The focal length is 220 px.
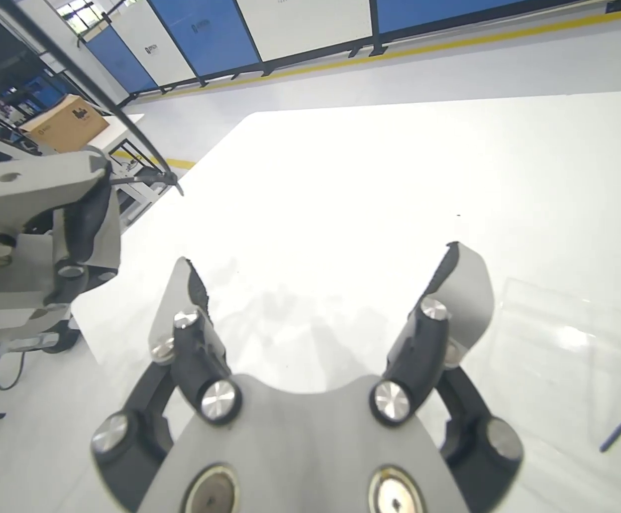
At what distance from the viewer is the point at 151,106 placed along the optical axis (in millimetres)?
3470

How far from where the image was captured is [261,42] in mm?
2338

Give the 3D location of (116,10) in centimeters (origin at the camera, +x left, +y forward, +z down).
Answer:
(256.0, 287.7, -327.4)

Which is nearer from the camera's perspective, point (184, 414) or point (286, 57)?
point (184, 414)

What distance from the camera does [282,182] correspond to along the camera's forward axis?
378 millimetres

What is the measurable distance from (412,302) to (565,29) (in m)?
2.329

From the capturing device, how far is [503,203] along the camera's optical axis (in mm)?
220

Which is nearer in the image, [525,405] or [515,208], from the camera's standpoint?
[525,405]

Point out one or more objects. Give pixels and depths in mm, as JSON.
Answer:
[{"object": "cardboard box", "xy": [65, 121], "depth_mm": 1160}]

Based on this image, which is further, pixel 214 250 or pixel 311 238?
pixel 214 250

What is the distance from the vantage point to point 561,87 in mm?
1032

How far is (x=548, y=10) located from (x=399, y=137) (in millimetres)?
2352

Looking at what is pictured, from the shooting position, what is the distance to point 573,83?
1.012m

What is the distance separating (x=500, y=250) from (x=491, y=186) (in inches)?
3.27

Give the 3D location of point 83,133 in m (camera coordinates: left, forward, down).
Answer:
(1.199, 1.218, -0.659)

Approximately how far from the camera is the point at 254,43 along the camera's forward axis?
93.81 inches

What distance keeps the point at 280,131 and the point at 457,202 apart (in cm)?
38.7

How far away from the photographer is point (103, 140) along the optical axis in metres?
1.163
